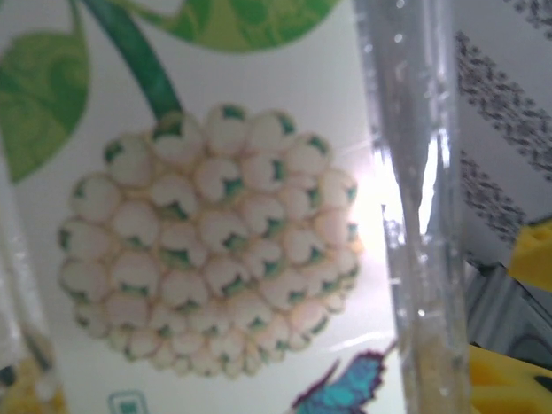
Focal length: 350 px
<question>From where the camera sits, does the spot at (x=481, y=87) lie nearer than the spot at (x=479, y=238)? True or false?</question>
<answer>true</answer>
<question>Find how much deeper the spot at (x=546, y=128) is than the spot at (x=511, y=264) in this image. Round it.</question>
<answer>~13 in</answer>
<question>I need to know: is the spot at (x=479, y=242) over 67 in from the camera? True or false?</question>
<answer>false</answer>
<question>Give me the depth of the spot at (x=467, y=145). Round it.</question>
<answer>~25 in</answer>
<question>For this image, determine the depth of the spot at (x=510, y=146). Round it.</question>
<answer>~24 in</answer>
